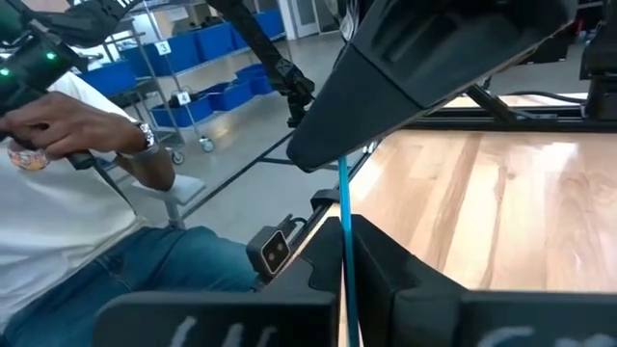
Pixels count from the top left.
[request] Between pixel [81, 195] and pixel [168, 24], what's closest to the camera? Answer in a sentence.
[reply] Pixel [81, 195] is the nearer one.
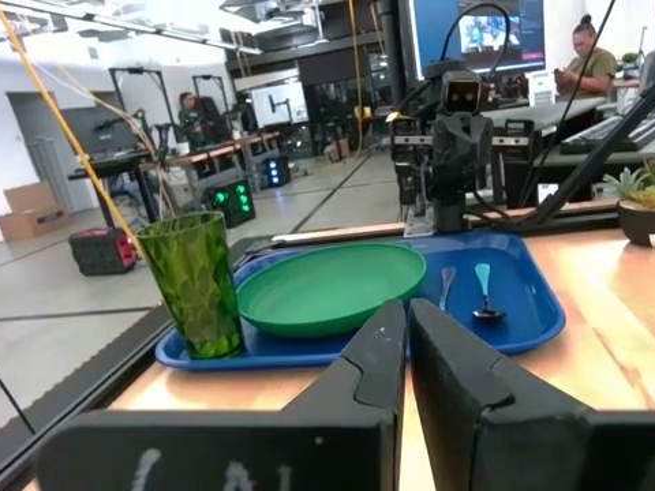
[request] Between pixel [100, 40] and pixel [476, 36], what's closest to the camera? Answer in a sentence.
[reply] Pixel [476, 36] is the nearer one.
